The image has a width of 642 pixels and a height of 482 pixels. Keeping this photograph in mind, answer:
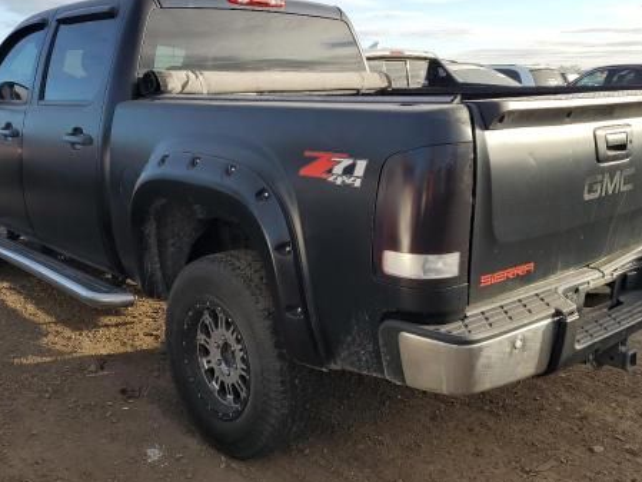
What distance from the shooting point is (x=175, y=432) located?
3.41 metres

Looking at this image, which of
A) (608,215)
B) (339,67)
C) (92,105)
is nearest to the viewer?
(608,215)

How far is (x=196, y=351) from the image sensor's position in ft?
10.7

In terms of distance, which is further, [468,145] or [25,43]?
[25,43]

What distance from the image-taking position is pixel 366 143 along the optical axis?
235 centimetres

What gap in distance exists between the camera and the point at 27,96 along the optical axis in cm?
444

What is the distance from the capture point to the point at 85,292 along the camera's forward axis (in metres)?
3.65

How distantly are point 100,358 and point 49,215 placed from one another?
870 mm

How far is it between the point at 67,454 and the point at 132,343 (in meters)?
1.26

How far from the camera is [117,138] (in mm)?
3470

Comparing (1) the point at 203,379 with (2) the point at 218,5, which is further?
(2) the point at 218,5

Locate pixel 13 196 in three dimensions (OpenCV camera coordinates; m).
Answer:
(-1.92, -0.28, 4.60)

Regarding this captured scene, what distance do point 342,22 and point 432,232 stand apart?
9.36ft

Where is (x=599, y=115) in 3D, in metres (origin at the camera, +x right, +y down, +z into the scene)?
(1.04, -0.47, 2.76)

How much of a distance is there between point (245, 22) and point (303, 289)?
84.4 inches

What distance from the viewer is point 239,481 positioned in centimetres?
304

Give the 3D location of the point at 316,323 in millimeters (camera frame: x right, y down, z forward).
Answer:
(-15, 290, 2607)

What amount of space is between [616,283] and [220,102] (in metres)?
1.79

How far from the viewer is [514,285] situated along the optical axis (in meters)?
2.59

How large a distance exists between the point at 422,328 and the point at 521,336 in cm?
35

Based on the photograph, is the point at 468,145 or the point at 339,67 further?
the point at 339,67

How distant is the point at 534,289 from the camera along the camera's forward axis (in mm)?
2686

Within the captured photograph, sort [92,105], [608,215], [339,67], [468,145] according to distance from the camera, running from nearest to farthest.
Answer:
[468,145]
[608,215]
[92,105]
[339,67]
